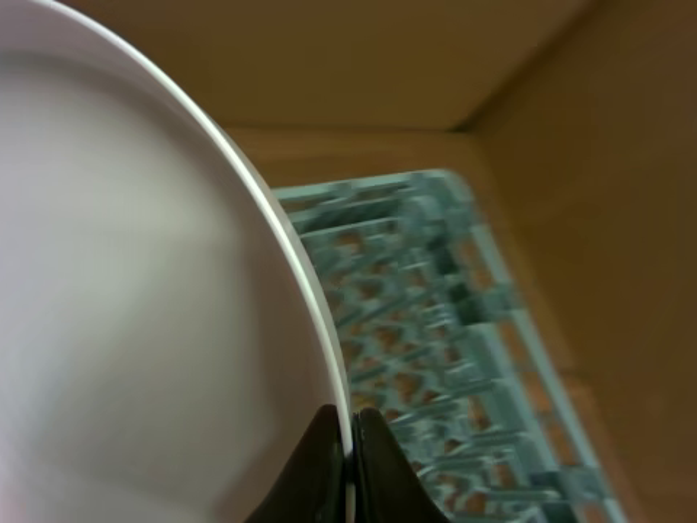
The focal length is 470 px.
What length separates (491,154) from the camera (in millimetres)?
738

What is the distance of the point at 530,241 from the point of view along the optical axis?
700mm

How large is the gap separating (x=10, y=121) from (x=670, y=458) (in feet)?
2.36

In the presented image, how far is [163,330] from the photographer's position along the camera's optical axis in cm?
11.3

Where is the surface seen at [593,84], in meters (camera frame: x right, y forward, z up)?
(0.316, 0.603, 0.228)

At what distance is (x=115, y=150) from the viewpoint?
4.30 inches

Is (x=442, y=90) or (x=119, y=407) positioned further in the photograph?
(x=442, y=90)

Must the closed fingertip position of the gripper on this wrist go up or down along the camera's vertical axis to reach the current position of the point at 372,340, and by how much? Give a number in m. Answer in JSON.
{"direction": "down", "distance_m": 0.042}

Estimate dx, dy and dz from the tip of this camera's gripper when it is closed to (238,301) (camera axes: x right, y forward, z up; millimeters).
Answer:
(-25, 14, 25)

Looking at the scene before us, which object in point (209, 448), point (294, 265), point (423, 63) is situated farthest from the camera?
point (423, 63)

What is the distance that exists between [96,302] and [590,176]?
0.65 metres

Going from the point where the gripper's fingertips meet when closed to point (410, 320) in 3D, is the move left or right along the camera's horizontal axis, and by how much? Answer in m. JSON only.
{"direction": "right", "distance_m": 0.063}

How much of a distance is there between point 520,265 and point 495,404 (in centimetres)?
26.9

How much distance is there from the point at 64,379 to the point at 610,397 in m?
0.68

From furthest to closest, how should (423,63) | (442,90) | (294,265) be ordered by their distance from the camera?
(442,90), (423,63), (294,265)

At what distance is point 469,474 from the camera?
0.44m

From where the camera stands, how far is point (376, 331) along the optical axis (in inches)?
18.13

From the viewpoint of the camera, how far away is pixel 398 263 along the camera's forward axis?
49.5 cm

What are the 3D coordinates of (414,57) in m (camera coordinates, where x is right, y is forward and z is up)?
(0.075, 0.528, 0.229)

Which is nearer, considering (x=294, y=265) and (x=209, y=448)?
(x=294, y=265)

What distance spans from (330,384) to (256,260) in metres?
0.03

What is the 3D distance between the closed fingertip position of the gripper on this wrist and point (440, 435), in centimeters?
38.7

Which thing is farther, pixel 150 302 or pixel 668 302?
pixel 668 302

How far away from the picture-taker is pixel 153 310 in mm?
113

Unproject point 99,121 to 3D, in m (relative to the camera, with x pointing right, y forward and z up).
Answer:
(-0.057, 0.107, 0.032)

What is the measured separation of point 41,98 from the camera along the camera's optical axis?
0.350ft

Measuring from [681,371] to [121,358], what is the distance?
0.64 meters
